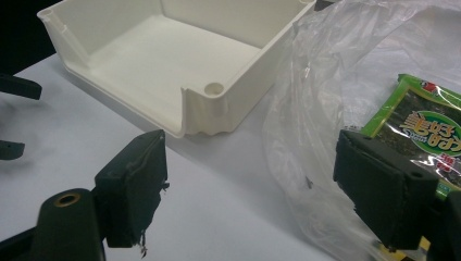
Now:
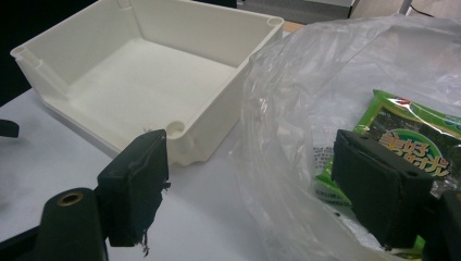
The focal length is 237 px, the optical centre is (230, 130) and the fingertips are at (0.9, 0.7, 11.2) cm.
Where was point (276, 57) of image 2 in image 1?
[319, 24]
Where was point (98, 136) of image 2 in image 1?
[123, 101]
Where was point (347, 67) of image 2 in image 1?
[371, 53]
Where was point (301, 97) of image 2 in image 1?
[340, 66]
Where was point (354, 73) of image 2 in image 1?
[378, 59]
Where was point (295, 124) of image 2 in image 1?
[334, 91]
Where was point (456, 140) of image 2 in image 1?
out of view
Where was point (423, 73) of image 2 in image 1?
[450, 60]
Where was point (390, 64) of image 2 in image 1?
[419, 49]
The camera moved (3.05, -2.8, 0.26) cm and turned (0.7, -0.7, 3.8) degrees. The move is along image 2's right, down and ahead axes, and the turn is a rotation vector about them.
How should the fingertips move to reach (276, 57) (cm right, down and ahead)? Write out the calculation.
Match in image 1: (319, 24)
Lens distortion: small
Corrected for the turn = (319, 24) rotated by (-0.7, 0.7, -3.8) degrees = (315, 21)
Parallax in x = 315 - 276 = 39 px
Pixels from centre = 315 - 230 = 85 px
Depth = (focal length × move right - pixels from centre × move ahead) / parallax = (237 × 3.05 - 85 × 0.26) / 39 = (722.85 - 22.1) / 39 = 700.75 / 39 = 18.0 cm
Right of the camera = (x - centre x) × depth / focal length = (276 - 230) × 18.0 / 237 = 3.5 cm
Down from the camera = (y - centre y) × depth / focal length = (57 - 130) × 18.0 / 237 = -5.5 cm
From the fingertips = (right, down, depth) - fingertips = (3.5, -5.5, 18.0) - (0.9, 0.7, 11.2) = (2.6, -6.2, 6.8) cm
Is that point where the fingertips would close? no
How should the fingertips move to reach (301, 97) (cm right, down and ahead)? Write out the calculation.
Match in image 1: (340, 66)
Lens distortion: small
Corrected for the turn = (340, 66) rotated by (-0.7, 0.7, -3.8) degrees = (339, 61)
Parallax in x = 339 - 301 = 38 px
Pixels from centre = 339 - 230 = 109 px
Depth = (focal length × move right - pixels from centre × move ahead) / parallax = (237 × 3.05 - 109 × 0.26) / 38 = (722.85 - 28.34) / 38 = 694.51 / 38 = 18.3 cm
Right of the camera = (x - centre x) × depth / focal length = (301 - 230) × 18.3 / 237 = 5.5 cm
Down from the camera = (y - centre y) × depth / focal length = (97 - 130) × 18.3 / 237 = -2.5 cm
From the fingertips = (right, down, depth) - fingertips = (5.5, -2.5, 18.3) - (0.9, 0.7, 11.2) = (4.6, -3.2, 7.1) cm
Is that point where the fingertips would close? no
